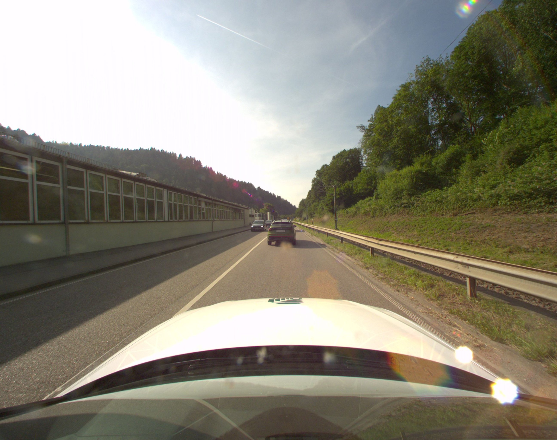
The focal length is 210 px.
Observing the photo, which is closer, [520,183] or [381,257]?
[381,257]

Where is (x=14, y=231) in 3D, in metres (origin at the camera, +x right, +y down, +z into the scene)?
(-8.99, 0.43, 7.00)

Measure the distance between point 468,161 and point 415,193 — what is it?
6354 millimetres

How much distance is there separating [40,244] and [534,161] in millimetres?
31461

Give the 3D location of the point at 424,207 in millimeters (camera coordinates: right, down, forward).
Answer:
(14949, -1214, 21857)

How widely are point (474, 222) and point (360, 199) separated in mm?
45519

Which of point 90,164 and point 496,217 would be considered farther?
point 496,217

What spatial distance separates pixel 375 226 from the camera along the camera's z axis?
26.4 metres

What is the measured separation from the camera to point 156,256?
9.18 m

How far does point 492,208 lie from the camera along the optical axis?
564 inches

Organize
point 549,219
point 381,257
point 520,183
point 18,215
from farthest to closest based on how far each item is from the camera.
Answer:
point 520,183, point 549,219, point 18,215, point 381,257

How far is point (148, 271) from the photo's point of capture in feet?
20.9

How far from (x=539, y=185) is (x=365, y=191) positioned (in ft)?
145

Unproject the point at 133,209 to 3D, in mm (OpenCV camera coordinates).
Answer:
(-9997, -610, 14025)

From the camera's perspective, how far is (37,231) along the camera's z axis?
763 centimetres

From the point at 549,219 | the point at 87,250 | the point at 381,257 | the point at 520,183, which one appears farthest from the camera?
the point at 520,183

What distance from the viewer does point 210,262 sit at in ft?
25.3

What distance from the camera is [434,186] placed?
2580cm

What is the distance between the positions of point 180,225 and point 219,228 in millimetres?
10370

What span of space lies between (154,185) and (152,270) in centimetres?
1042

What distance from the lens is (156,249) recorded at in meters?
10.6

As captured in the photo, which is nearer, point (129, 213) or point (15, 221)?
point (15, 221)

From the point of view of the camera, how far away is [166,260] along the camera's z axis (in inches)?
323
